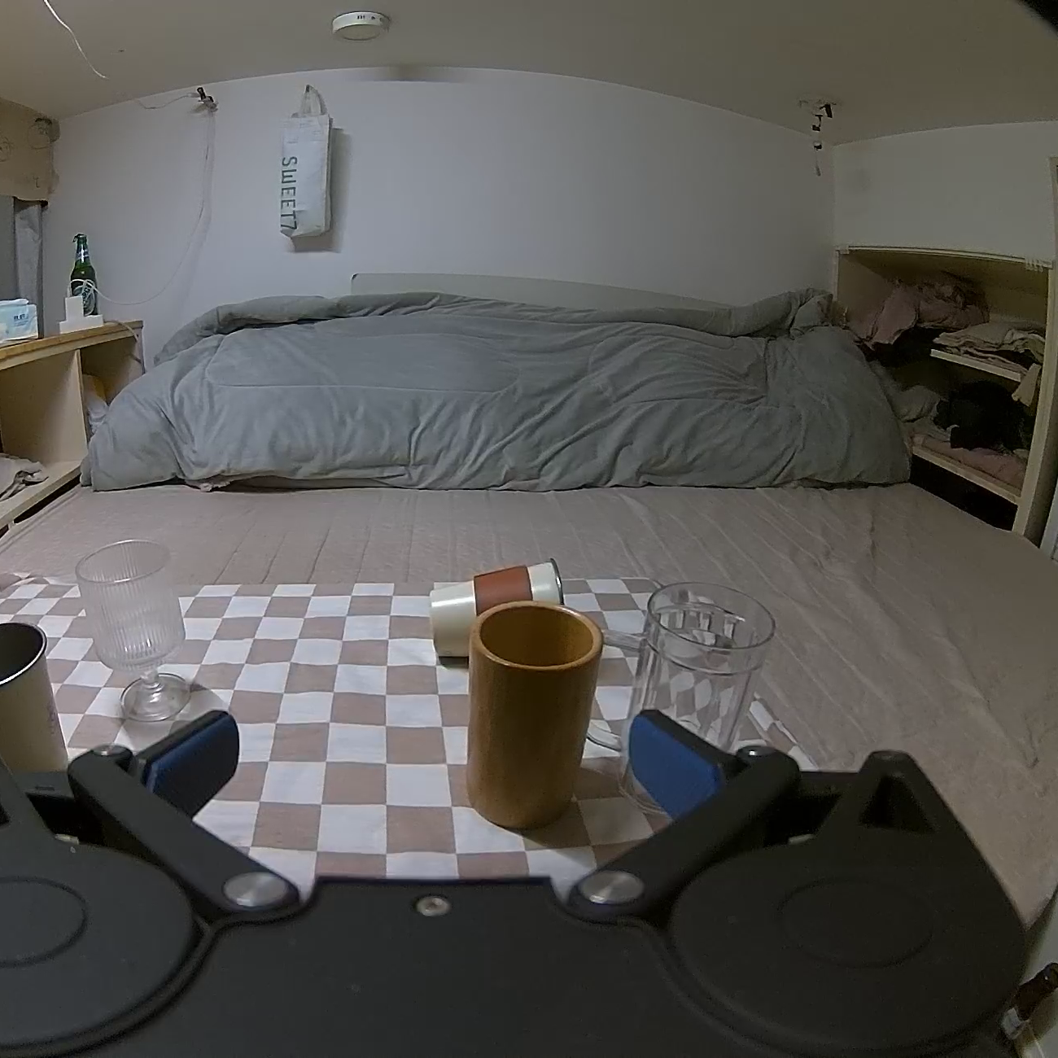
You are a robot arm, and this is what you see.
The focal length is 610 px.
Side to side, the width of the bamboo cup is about 64 mm.
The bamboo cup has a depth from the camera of 299 mm.
